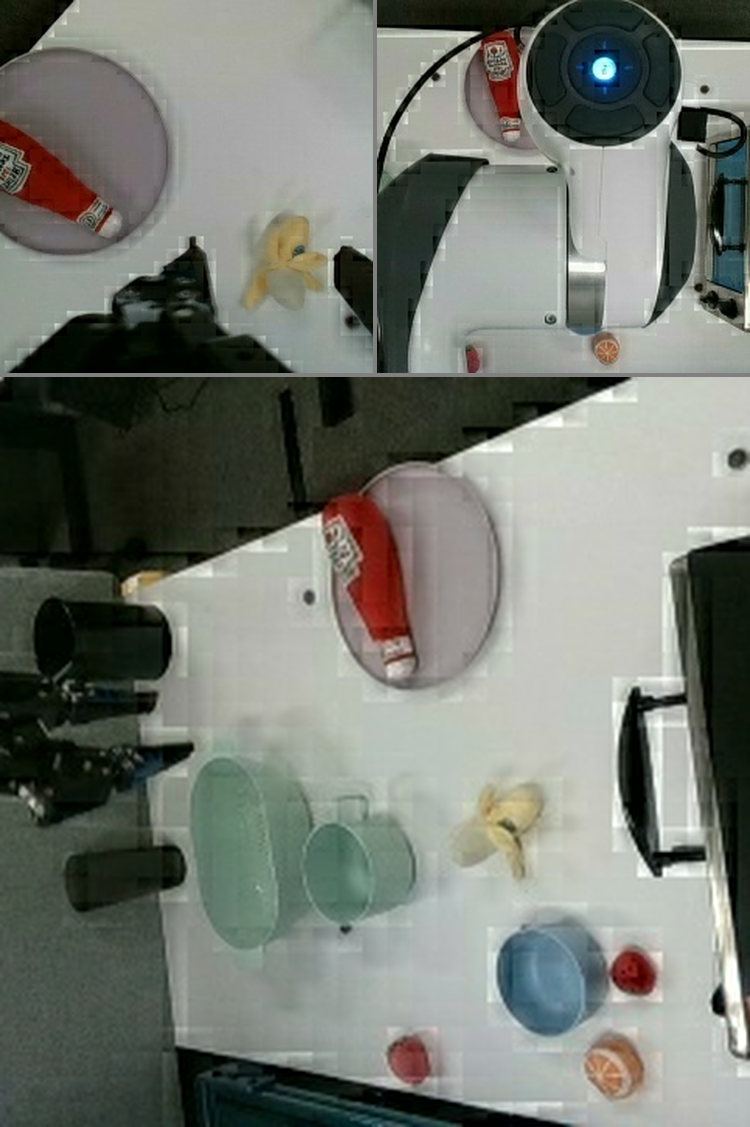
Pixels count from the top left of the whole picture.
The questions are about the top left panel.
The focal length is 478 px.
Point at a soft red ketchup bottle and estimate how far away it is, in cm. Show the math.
Pixel: (30, 176)
Edges: (25, 200), (49, 152)
Size in pixels = √((49 - 25)² + (200 - 152)²) = 54 px
Real size ≈ 6.1 cm
Distance = focal length × real size / size in pixels = 478 × 6.1 / 54 = 54.0 cm
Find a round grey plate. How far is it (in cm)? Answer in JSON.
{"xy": [111, 109], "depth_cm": 60.1}
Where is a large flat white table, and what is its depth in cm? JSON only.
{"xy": [277, 123], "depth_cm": 60.7}
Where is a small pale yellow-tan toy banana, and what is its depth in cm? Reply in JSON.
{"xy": [283, 261], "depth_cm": 60.4}
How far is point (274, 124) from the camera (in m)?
0.607
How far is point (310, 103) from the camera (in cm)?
60.8
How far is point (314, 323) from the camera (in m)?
0.608
